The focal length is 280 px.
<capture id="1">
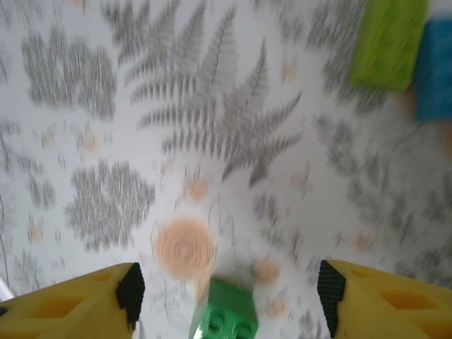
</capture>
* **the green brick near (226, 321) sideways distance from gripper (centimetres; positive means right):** -0.2
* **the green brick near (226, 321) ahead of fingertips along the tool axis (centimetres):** 3.1
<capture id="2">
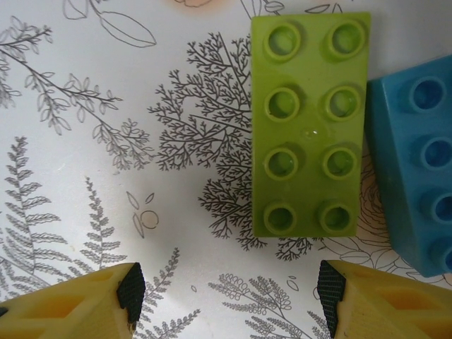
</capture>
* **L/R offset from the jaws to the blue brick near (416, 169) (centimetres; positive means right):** 5.3
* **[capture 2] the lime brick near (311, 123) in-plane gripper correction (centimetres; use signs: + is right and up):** (2.2, 5.1)
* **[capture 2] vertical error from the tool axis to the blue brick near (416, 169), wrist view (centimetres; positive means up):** 3.8
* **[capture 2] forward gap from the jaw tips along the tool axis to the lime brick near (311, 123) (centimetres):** 0.6
